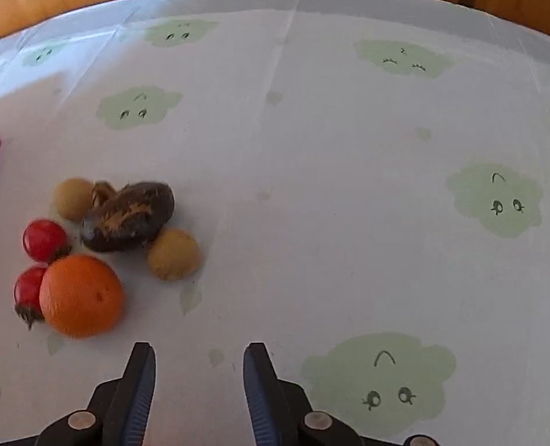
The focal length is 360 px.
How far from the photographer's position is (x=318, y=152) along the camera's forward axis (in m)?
0.192

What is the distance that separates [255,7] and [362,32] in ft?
0.317

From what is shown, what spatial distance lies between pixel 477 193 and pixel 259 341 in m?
0.139

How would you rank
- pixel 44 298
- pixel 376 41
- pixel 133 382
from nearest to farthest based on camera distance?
pixel 133 382 → pixel 44 298 → pixel 376 41

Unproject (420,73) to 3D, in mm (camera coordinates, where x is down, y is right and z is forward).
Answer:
(-103, 104, 218)

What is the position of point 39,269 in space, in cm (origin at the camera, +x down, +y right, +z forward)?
(2.2, -12.0, 15.2)

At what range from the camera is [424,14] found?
9.96 inches

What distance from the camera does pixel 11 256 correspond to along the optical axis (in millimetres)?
178

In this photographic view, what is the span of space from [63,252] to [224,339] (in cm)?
10.3

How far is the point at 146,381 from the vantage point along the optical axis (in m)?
0.090

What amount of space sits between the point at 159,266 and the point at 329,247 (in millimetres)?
79

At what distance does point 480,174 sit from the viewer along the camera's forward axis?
0.178 meters

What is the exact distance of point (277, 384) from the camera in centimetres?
9.0

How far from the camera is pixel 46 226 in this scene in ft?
0.538

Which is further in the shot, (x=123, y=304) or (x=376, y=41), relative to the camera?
(x=376, y=41)

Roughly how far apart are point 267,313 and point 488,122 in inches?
7.21

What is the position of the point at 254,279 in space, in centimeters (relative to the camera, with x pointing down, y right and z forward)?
(2.6, -0.9, 16.1)

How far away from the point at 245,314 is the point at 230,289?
0.046 feet

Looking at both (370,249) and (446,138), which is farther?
(446,138)

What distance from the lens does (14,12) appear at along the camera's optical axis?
1.180ft

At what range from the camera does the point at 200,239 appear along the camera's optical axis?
0.173 m

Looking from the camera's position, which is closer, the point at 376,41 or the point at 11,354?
the point at 11,354

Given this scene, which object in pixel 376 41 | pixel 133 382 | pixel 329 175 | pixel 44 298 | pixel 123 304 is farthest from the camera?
pixel 376 41
